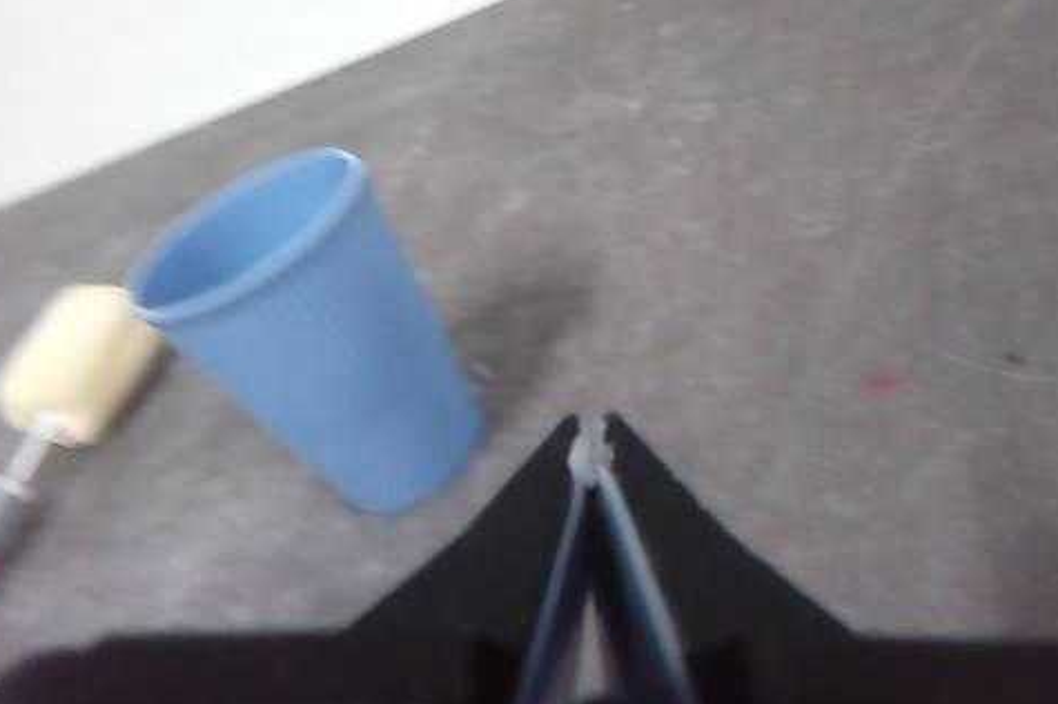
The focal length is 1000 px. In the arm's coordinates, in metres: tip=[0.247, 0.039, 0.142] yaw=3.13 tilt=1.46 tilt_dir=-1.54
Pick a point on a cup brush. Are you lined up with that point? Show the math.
Cup brush: pixel (41, 431)
Spot straight below the gripper: below the image
Gap right in the image ~ -0.320 m
Gap up in the image ~ 0.273 m
Image right, in the arm's axes = (cos(yaw), sin(yaw)) = (cos(3.13), sin(3.13)) = (-1.000, 0.012)
Image up, in the arm's axes = (-sin(yaw), cos(yaw)) = (-0.012, -1.000)
Move = gap right * image right + gap up * image up = -0.320 * (-1.000, 0.012) + 0.273 * (-0.012, -1.000) = (0.317, -0.277) m
New position = tip + move = (0.247, 0.039) + (0.317, -0.277) = (0.564, -0.238) m
Length of the move = sqrt(0.317**2 + (-0.277)**2) = 0.421 m
Lined up (within 0.02 m)? 0.421 >= 0.02, so no
